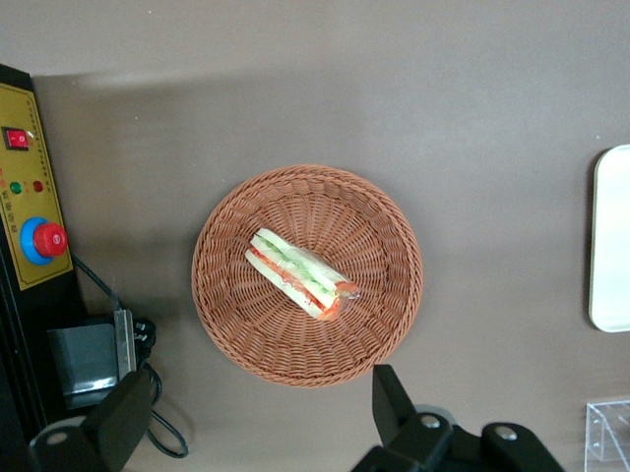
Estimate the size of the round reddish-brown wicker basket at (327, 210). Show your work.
True size ~ 29.1 cm
Edges: (192, 276), (421, 276)
Size in pixels = 421 - 192 = 229 px
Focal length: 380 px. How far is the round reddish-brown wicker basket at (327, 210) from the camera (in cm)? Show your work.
Depth = focal length * true size / size in pixels = 380 * 29.1 / 229 = 48.3 cm
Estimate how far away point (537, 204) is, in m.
0.53
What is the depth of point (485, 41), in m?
0.49
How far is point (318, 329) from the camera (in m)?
0.54
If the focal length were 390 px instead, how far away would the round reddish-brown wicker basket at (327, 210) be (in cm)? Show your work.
Depth = focal length * true size / size in pixels = 390 * 29.1 / 229 = 49.6 cm
